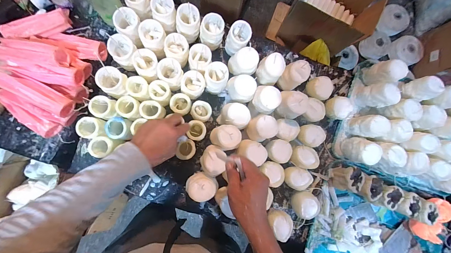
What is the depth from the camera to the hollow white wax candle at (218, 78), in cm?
56.6
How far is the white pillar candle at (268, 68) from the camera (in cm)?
56.0
